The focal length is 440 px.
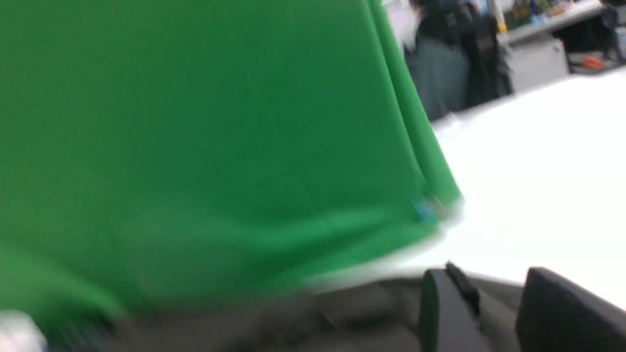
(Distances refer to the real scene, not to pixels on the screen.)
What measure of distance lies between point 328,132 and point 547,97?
0.696 m

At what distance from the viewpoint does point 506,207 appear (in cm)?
60.4

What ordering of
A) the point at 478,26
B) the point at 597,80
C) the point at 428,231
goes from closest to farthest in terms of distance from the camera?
1. the point at 428,231
2. the point at 597,80
3. the point at 478,26

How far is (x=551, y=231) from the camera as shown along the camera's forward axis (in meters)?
0.525

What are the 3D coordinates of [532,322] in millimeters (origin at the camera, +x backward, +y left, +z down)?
(-116, -57, 37)

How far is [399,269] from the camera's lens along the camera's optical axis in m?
0.556

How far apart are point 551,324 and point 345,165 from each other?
41.2cm

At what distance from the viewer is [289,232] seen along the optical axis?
545mm

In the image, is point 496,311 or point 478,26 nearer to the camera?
point 496,311

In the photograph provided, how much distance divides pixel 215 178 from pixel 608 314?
1.405 ft

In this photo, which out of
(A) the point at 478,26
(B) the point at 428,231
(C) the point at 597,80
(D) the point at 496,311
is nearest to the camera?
(D) the point at 496,311

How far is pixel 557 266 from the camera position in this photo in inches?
18.36

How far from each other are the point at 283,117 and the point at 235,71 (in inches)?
2.75

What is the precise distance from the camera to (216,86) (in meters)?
0.431

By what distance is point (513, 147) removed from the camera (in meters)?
0.782

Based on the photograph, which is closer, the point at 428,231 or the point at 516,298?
the point at 516,298

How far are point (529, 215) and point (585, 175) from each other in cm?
11.6

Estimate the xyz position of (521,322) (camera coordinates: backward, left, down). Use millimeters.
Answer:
(-122, -57, 39)

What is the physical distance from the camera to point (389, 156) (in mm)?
515

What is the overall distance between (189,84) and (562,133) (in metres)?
0.641

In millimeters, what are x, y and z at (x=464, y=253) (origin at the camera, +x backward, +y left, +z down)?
(-539, -185, 86)

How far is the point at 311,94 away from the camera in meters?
0.460

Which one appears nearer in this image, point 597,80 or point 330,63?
point 330,63
